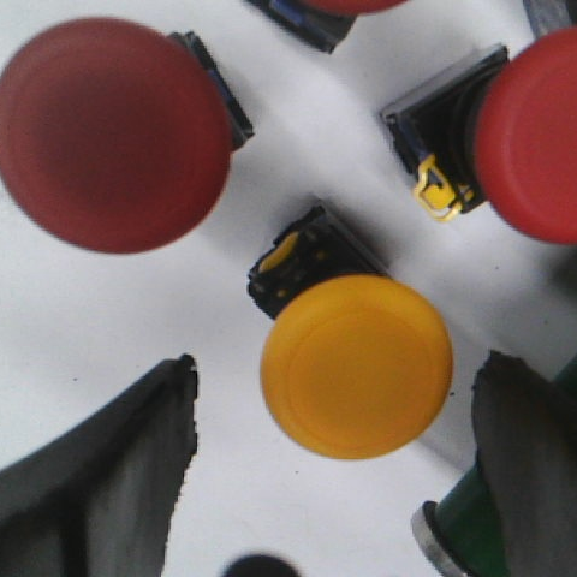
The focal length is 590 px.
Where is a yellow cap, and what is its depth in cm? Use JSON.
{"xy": [357, 361], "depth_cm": 11.5}
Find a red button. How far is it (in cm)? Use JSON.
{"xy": [112, 131], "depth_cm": 9.7}
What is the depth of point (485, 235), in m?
0.191
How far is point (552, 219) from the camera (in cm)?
11.0
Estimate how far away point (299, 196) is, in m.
0.181
